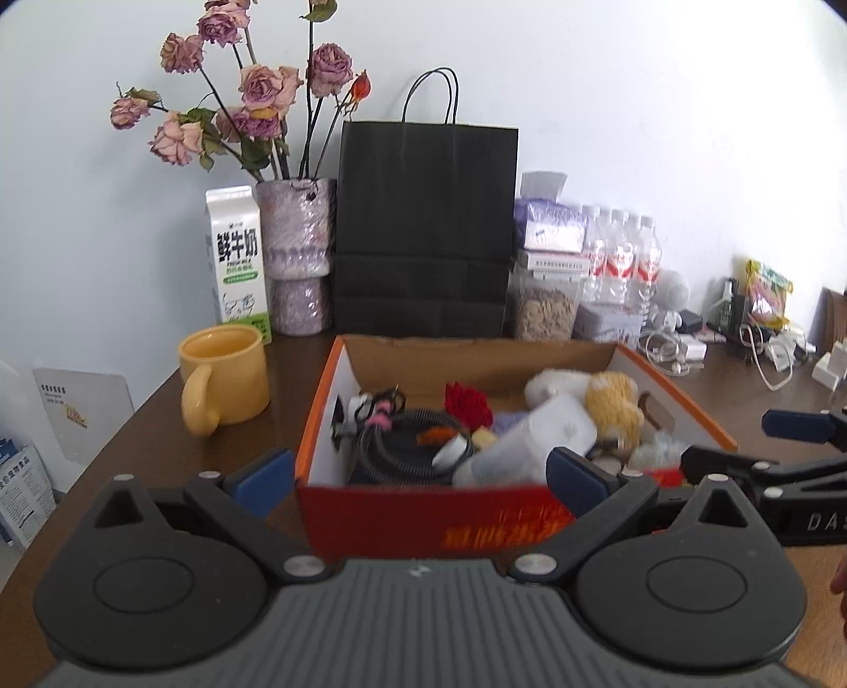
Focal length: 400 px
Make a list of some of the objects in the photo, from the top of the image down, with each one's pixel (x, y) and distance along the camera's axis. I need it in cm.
flower vase: [297, 216], 51.0 cm
black paper bag: [424, 224], 53.7 cm
purple tissue pack: [544, 225], 51.1 cm
milk carton: [234, 242], 47.6 cm
clear water bottle: [595, 250], 62.3 cm
clear water bottle: [649, 253], 61.8 cm
clear water bottle: [618, 271], 62.2 cm
clear plastic food jar: [546, 308], 57.5 cm
yellow mug: [224, 372], 34.2 cm
plush toy: [550, 383], 38.1 cm
plush toy: [611, 398], 34.0 cm
red fabric flower: [470, 406], 33.3 cm
black coiled hose: [378, 465], 27.4 cm
red cardboard box: [341, 520], 21.4 cm

